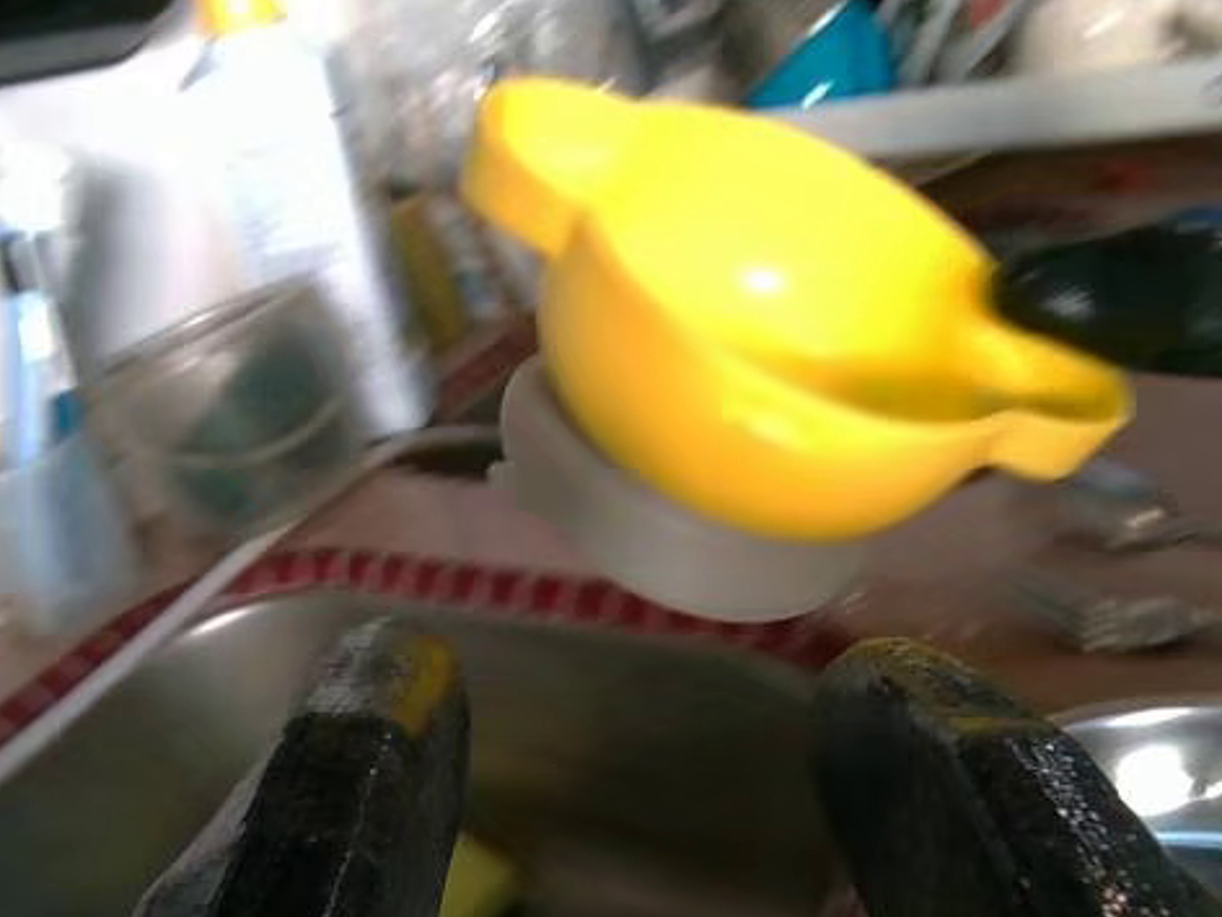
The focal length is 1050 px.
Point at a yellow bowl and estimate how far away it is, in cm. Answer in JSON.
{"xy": [762, 322], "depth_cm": 28.7}
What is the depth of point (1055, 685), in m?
0.306
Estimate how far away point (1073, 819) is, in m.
0.068
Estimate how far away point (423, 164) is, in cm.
64.1
